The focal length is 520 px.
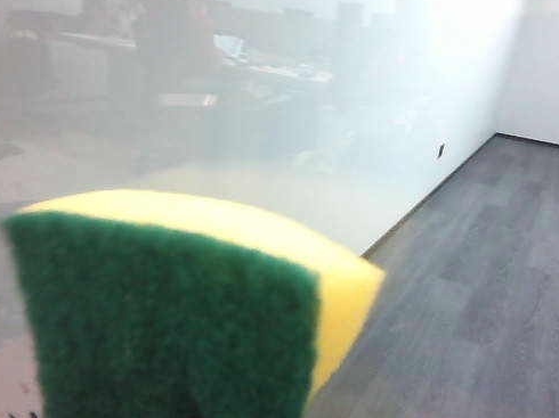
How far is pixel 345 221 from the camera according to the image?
2.042 metres

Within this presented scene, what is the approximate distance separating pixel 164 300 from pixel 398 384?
68.96 inches

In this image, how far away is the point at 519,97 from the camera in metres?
5.104

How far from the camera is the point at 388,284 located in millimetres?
2348

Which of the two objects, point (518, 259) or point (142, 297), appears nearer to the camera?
point (142, 297)

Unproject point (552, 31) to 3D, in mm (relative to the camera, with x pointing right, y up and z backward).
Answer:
(2475, 1610, -4763)

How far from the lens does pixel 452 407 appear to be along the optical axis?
5.304 ft

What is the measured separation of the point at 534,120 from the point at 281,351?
18.726ft

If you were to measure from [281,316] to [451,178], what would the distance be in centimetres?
432.2

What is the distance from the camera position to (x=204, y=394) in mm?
85

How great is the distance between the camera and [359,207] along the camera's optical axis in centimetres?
215.8

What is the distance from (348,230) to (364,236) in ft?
0.914

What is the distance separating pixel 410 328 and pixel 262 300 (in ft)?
6.765

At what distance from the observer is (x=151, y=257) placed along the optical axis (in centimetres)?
8.9

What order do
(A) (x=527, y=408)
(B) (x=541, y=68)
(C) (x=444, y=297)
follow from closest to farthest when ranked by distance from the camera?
(A) (x=527, y=408) < (C) (x=444, y=297) < (B) (x=541, y=68)

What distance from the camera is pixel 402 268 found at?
2532 millimetres

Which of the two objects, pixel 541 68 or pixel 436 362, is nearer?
pixel 436 362

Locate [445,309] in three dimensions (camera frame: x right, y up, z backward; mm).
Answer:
(708, -429, -2199)

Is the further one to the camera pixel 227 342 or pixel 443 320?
pixel 443 320

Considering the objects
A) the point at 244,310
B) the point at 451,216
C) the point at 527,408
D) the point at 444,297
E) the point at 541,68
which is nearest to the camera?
the point at 244,310

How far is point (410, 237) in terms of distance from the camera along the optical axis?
291.0cm

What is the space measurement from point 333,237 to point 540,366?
883 millimetres

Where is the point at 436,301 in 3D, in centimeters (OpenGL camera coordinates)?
(68.7, -40.5, -225.6)
